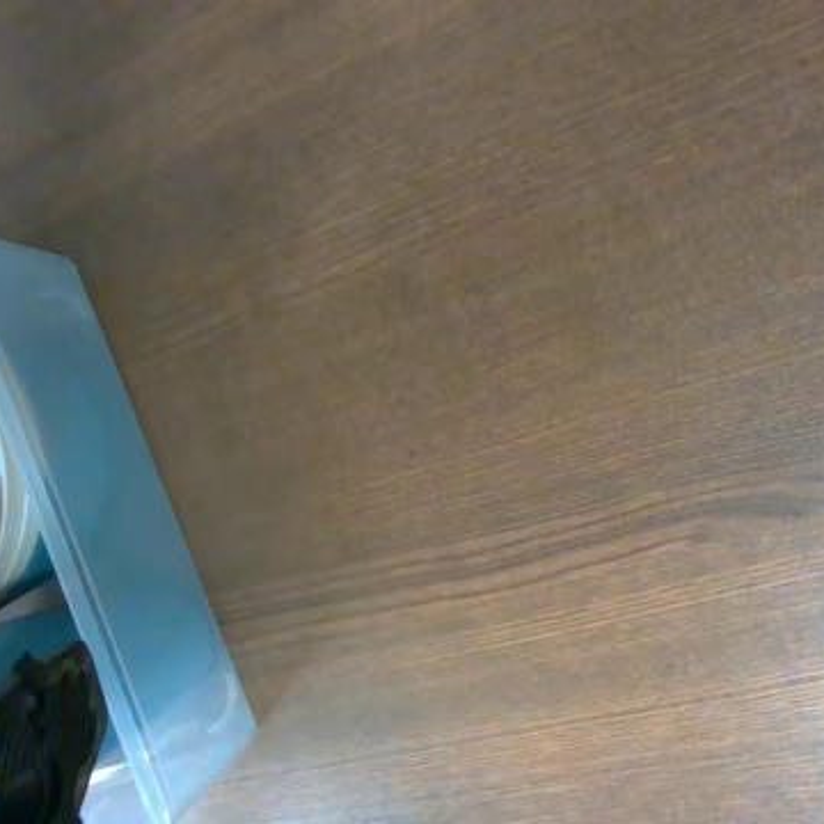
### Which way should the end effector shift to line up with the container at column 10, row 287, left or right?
Left

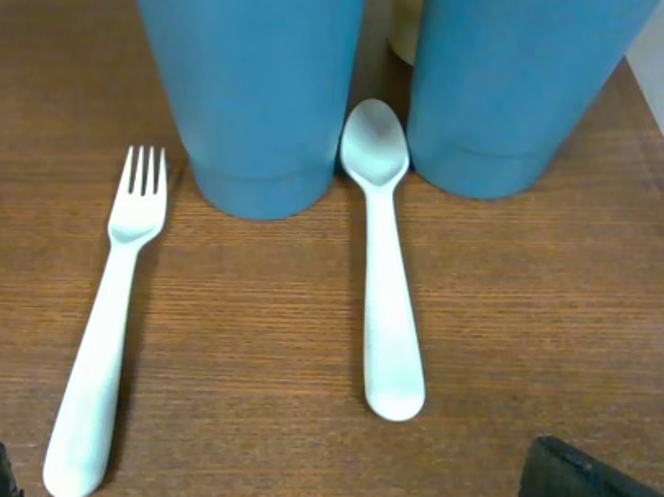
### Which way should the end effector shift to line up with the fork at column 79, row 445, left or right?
Left

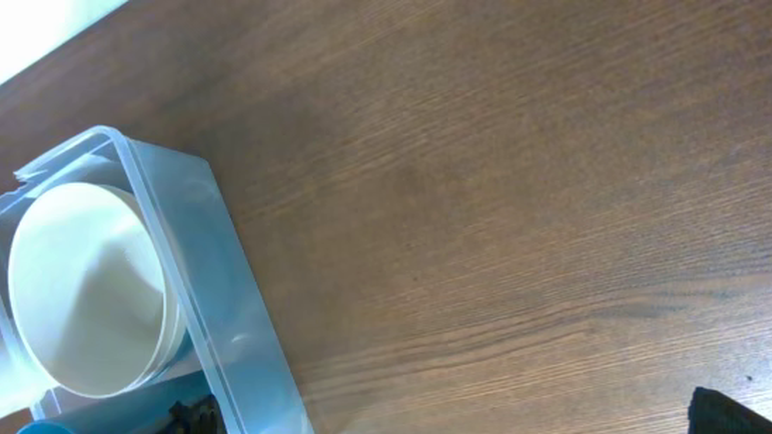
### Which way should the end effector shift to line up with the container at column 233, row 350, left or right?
Left

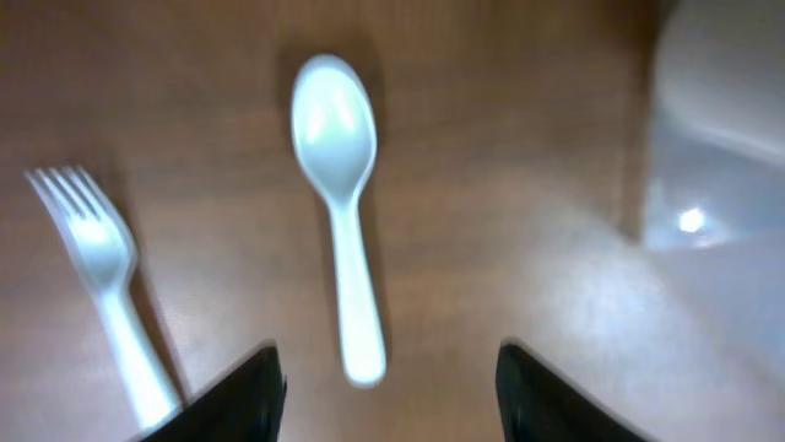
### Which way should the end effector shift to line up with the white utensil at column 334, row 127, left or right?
Left

